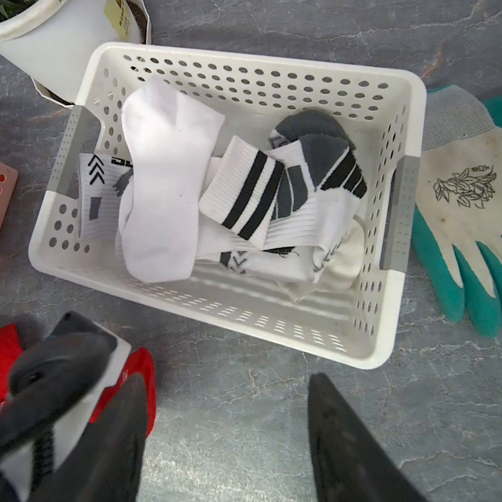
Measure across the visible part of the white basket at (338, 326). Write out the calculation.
Physical size ≈ 29.5 cm
Edges: (67, 126), (410, 227)
Size in the image = √((410 − 67)² + (227 − 126)²) = 358 px
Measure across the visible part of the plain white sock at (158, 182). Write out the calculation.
Physical size ≈ 16.2 cm
Edges: (139, 279), (178, 91)
Size in the image = √((178 − 139)² + (279 − 91)²) = 192 px
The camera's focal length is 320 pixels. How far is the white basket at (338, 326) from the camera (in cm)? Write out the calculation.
Distance = focal length × physical size ÷ size in the image = 320 × 29.5 ÷ 358 = 26.4 cm
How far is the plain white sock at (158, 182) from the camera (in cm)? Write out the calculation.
Distance = focal length × physical size ÷ size in the image = 320 × 16.2 ÷ 192 = 27.0 cm
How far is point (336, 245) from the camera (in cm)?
26.6
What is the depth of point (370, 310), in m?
0.24
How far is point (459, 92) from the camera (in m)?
0.29
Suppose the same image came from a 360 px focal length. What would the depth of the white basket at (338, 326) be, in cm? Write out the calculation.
Distance = focal length × physical size ÷ size in the image = 360 × 29.5 ÷ 358 = 29.7 cm
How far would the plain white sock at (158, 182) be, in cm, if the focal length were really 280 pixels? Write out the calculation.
Distance = focal length × physical size ÷ size in the image = 280 × 16.2 ÷ 192 = 23.6 cm
